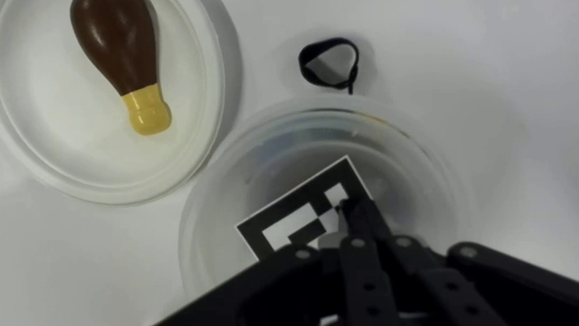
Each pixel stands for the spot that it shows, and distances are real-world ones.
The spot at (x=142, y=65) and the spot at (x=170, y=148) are 51 mm apart.
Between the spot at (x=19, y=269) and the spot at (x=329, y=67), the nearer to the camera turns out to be the spot at (x=329, y=67).
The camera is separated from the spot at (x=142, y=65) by 232 mm.
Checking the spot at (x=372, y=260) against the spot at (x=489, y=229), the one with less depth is the spot at (x=372, y=260).
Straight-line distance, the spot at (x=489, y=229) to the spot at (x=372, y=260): 157 mm.
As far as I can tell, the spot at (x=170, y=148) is 246 mm from the camera.
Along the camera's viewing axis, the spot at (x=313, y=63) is 226 mm out.
